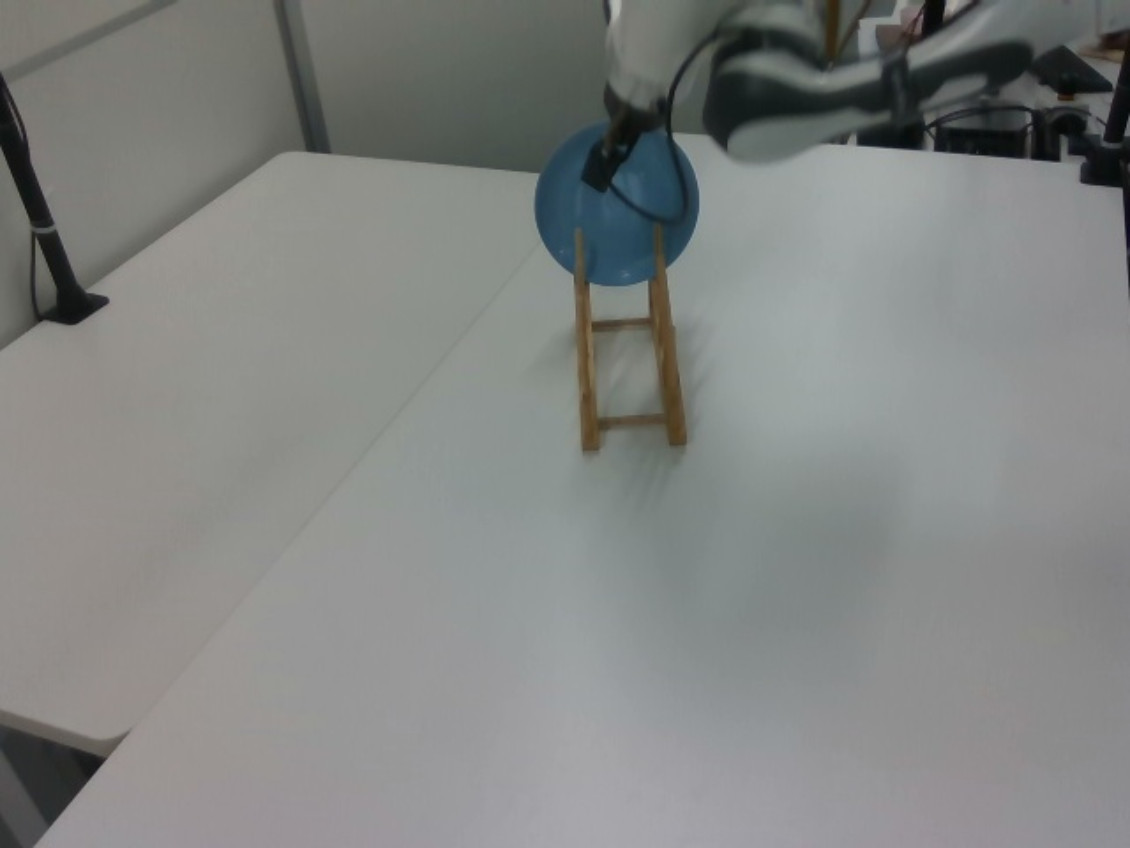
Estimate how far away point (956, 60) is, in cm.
83.6
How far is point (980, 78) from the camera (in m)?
0.851
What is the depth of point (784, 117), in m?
0.886
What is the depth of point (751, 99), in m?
0.883
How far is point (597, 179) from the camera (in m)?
1.133
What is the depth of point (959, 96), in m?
0.873
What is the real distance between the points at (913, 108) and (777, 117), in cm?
11.1
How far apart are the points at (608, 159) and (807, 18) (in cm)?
25.4
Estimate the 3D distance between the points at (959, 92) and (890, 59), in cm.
6.4
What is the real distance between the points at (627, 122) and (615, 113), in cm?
1.5
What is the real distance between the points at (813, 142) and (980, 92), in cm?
13.6
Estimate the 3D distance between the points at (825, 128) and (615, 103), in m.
0.241
